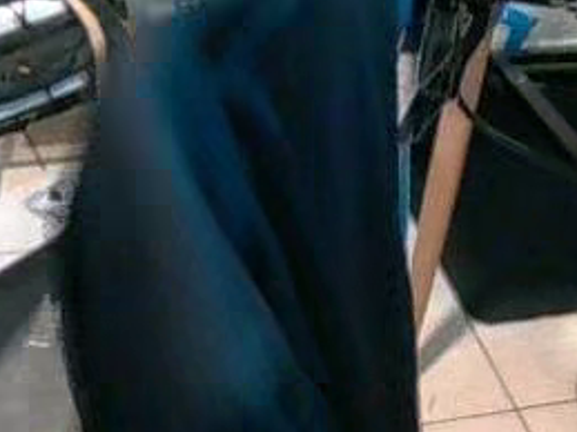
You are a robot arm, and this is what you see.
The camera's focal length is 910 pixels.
So how far away from us is the spot at x=3, y=14 in this picture in inches?
36.6 inches
Compute the depth of the spot at x=59, y=103 in camera coordinates. (in inches)
37.4 inches
Please estimate how far the spot at x=517, y=428 lies from the spot at x=491, y=5. (in inches)
44.2 inches
the depth at the spot at x=517, y=428 in inches?
53.3 inches
What depth does the camera see the spot at x=486, y=399 at in inches?
55.6 inches
Could you estimate how far the spot at x=491, y=5 is from the camera in inches?
13.3 inches
